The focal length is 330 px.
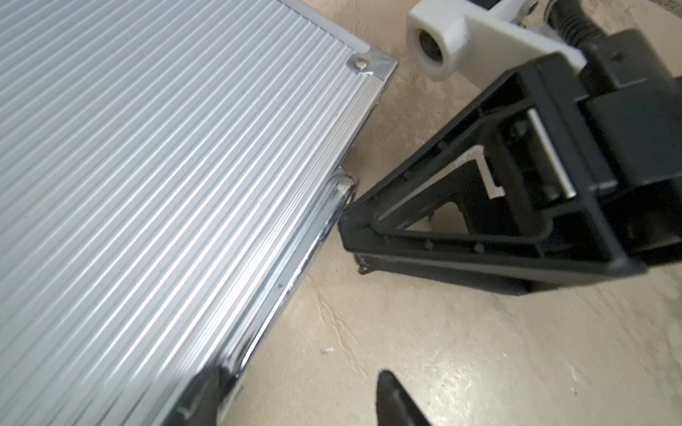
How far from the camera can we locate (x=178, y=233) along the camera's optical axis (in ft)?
0.351

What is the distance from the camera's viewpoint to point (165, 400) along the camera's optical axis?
0.299 feet

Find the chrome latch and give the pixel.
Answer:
[335, 200]

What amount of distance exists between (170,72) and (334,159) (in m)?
0.075

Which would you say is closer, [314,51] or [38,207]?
[38,207]

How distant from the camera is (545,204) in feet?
0.365

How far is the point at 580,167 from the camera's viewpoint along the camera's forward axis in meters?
0.103

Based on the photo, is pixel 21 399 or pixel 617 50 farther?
pixel 617 50

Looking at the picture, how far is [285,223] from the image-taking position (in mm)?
117

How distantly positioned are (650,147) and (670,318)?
185mm

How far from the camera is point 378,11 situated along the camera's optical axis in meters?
0.248

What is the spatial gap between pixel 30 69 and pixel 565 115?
0.188 m

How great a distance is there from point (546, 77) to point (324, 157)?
0.251 feet

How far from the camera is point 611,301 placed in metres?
0.217

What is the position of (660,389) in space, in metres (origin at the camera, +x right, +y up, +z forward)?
(0.173, -0.090, 0.206)

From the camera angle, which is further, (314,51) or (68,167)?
(314,51)

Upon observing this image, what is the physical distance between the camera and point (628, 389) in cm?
20.0

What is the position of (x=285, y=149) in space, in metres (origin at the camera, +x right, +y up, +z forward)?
(-0.022, 0.023, 0.123)
